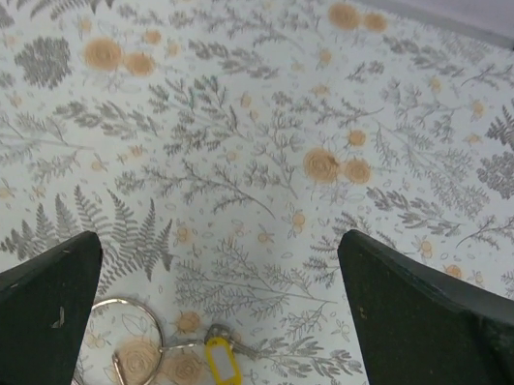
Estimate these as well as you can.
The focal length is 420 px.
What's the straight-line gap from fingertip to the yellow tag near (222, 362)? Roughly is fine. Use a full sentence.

The yellow tag near (222, 362) lies roughly 10 inches from the fingertips.

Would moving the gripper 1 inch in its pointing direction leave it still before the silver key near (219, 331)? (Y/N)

Y

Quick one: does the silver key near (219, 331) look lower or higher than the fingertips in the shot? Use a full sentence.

In the shot, the silver key near (219, 331) appears lower than the fingertips.

